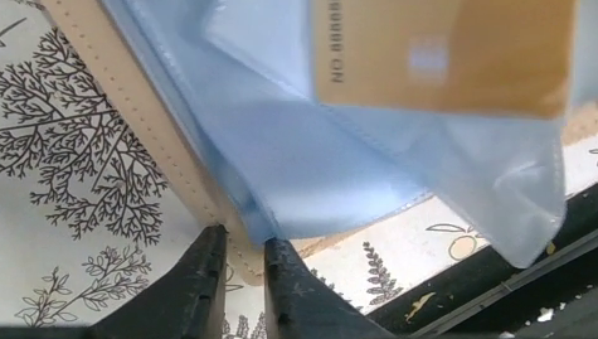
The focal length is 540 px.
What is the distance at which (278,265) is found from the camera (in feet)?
0.373

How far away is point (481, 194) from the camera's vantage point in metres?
0.133

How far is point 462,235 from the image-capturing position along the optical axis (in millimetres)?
167

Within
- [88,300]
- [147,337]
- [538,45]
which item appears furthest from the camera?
[88,300]

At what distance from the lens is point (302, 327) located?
0.268 ft

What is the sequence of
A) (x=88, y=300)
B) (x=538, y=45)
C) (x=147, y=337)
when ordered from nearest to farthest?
1. (x=147, y=337)
2. (x=538, y=45)
3. (x=88, y=300)

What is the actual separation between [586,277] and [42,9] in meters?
0.179

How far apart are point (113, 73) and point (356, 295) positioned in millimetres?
95

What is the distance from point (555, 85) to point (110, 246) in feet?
0.373

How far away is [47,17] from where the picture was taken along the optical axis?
0.123m

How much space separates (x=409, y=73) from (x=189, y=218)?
0.230ft

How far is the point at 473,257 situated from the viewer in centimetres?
17.2

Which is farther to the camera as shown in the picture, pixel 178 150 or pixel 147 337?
pixel 178 150

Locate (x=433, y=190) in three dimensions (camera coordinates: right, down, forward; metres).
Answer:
(0.034, 0.005, 0.140)

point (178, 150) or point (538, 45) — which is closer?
point (538, 45)

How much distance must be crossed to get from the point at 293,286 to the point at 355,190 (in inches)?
1.96

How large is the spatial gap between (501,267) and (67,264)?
133 mm

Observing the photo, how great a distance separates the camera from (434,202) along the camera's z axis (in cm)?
16.1

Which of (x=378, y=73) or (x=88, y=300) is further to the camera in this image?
(x=88, y=300)

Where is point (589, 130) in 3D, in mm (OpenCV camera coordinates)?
(83, -11, 163)

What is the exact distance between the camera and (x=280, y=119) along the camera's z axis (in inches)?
5.29

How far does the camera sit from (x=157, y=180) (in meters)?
0.142

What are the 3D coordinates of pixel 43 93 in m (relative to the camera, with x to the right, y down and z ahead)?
(-0.063, -0.019, 0.129)
